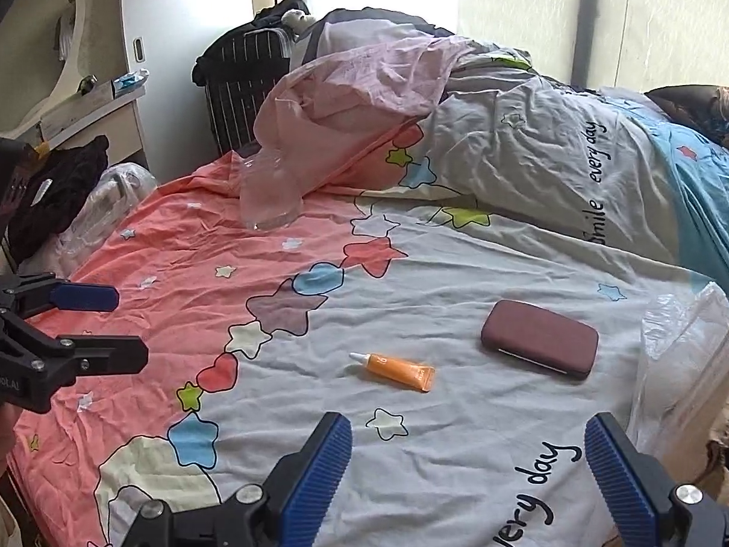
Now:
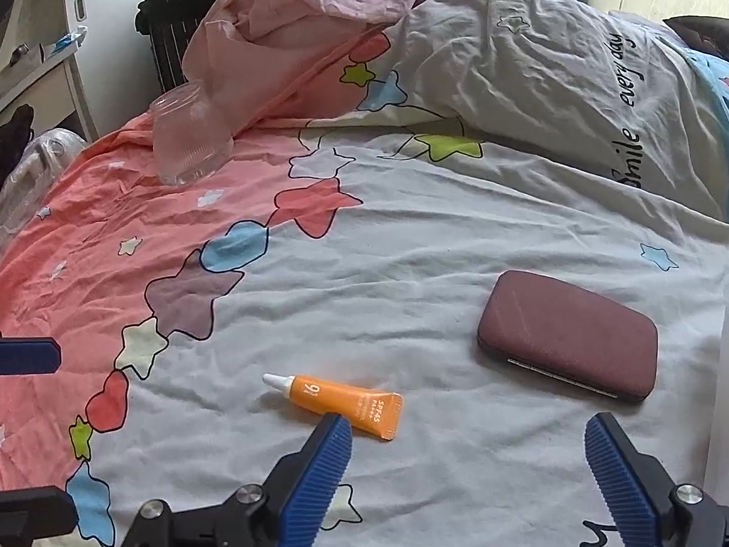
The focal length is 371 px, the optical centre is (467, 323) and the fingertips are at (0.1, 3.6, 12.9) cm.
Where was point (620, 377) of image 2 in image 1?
[570, 361]
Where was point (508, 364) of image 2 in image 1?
[499, 352]
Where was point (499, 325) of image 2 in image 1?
[494, 331]
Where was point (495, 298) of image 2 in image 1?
[492, 316]
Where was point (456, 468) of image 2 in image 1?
[466, 406]
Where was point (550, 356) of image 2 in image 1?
[526, 348]
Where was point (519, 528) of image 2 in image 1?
[501, 441]
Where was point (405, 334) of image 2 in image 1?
[436, 335]
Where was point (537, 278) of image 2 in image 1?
[520, 305]
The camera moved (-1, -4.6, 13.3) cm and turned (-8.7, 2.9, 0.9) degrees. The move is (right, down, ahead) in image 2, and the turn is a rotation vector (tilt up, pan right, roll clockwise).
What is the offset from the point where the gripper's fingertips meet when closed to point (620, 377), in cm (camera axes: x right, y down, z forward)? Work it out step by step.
Same point in image 1: (570, 361)
Lens distortion: small
Corrected for the turn = (570, 361) rotated by (8.7, -2.9, -0.9) degrees = (550, 303)
Parallax in y = 303 - 377 = -74 px
Pixels from centre = 303 - 323 = -20 px
Depth = (focal length × move down - pixels from centre × move ahead) / parallax = (371 × (-4.6) - (-20) × 13.3) / (-74) = (-1706.6 - (-266)) / (-74) = -1440.6 / (-74) = 19.5 cm
Right of the camera ≈ 8.7 cm
Down from the camera ≈ 3.1 cm
From the fingertips = (right, down, depth) - fingertips = (8.7, 3.1, 19.5) - (0.1, 3.6, 12.9) = (8.6, -0.5, 6.6) cm
Would closing now pinch that exact spot? no
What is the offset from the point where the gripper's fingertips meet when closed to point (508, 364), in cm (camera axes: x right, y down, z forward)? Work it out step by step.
Same point in image 1: (499, 352)
Lens distortion: small
Corrected for the turn = (499, 352) rotated by (8.7, -2.9, -0.9) degrees = (480, 295)
Parallax in y = 295 - 364 = -69 px
Pixels from centre = 295 - 323 = -28 px
Depth = (focal length × move down - pixels from centre × move ahead) / parallax = (371 × (-4.6) - (-28) × 13.3) / (-69) = (-1706.6 - (-372.4)) / (-69) = -1334.2 / (-69) = 19.3 cm
Right of the camera = (x - centre x) × depth / focal length = (508 - 467) × 19.3 / 371 = 2.1 cm
Down from the camera = (y - centre y) × depth / focal length = (364 - 323) × 19.3 / 371 = 2.1 cm
From the fingertips = (right, down, depth) - fingertips = (2.1, 2.1, 19.3) - (0.1, 3.6, 12.9) = (2.0, -1.5, 6.4) cm
Would closing now pinch that exact spot? no
